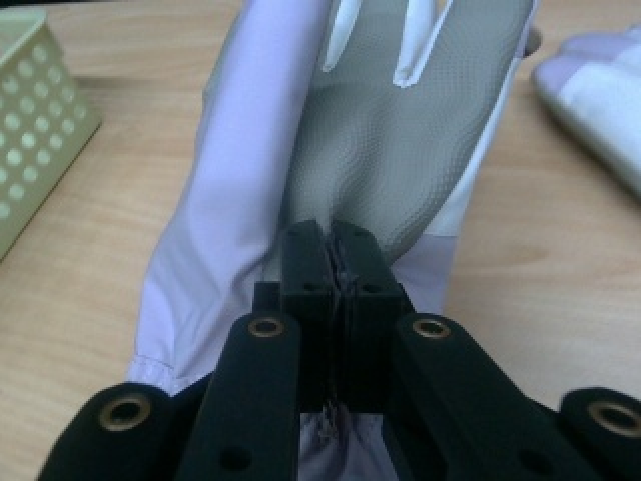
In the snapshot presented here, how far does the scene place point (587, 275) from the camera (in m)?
0.20

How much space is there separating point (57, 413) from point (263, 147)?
0.571 feet

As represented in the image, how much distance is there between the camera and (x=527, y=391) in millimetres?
176

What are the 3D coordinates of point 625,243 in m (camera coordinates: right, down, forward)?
(0.135, 0.001, 0.206)

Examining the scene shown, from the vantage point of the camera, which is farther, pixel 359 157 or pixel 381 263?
pixel 359 157

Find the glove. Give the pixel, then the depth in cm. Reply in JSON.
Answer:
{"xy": [377, 129], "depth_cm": 12.5}

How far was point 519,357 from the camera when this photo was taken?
18.4 centimetres

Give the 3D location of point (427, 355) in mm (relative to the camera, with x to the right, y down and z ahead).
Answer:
(16, 17, 67)

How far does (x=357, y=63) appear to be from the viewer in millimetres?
132

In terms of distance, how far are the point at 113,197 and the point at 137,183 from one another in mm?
18

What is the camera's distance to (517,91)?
0.27 m

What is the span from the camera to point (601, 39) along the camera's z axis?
9.67 inches

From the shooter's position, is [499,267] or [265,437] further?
[499,267]

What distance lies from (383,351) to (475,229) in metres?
0.16

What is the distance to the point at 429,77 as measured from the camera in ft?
0.41

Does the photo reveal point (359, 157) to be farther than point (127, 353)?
No

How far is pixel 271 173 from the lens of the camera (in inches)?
4.43

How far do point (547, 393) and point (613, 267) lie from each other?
6.6 cm
